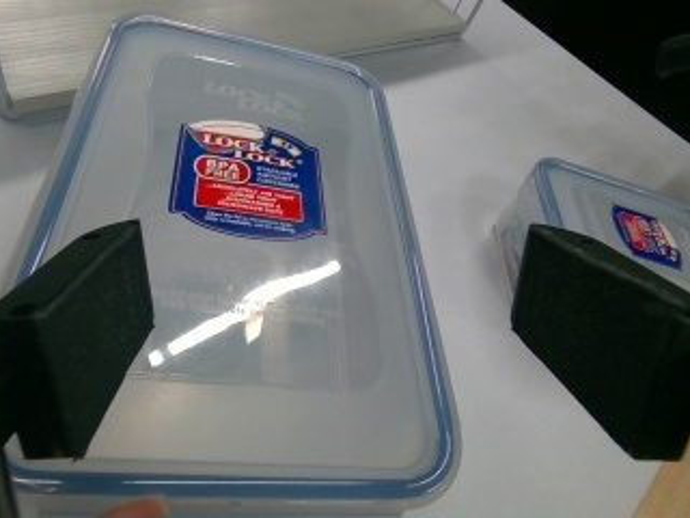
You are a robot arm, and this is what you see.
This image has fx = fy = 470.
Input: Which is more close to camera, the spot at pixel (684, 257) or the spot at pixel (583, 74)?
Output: The spot at pixel (684, 257)
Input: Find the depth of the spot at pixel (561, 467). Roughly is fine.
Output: Around 220 mm
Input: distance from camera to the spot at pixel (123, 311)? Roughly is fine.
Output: Around 87 mm
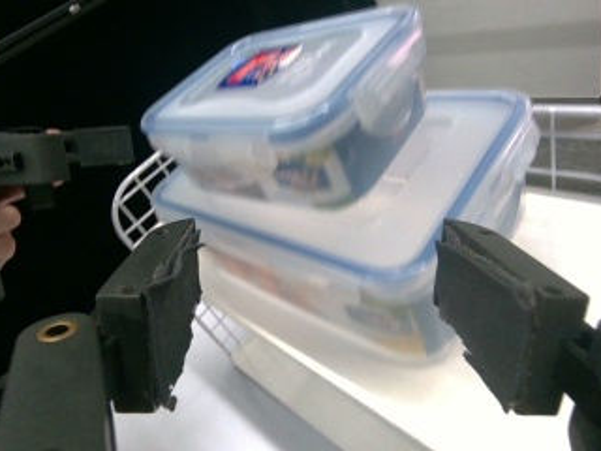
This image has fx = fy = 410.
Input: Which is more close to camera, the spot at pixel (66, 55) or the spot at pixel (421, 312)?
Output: The spot at pixel (421, 312)
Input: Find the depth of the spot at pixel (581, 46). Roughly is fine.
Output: Around 1363 mm
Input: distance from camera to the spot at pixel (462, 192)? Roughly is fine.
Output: Around 157 mm
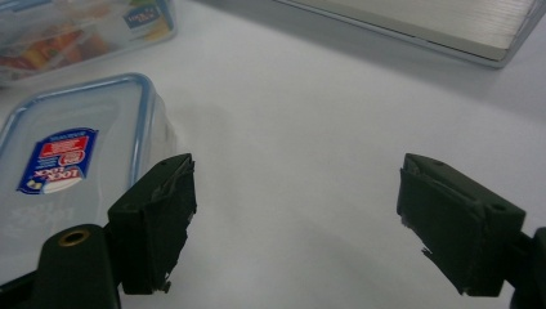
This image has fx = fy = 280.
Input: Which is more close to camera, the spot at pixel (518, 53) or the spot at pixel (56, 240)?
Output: The spot at pixel (56, 240)
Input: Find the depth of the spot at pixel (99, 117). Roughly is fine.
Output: Around 157 mm
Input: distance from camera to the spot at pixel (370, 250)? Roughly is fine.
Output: Around 150 mm
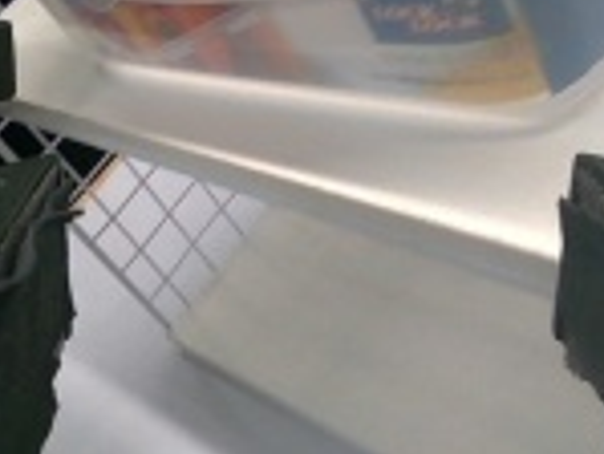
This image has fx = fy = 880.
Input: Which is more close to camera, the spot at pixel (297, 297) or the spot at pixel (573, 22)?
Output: The spot at pixel (573, 22)
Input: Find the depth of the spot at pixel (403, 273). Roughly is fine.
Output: Around 429 mm
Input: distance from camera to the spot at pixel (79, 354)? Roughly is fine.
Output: Around 519 mm
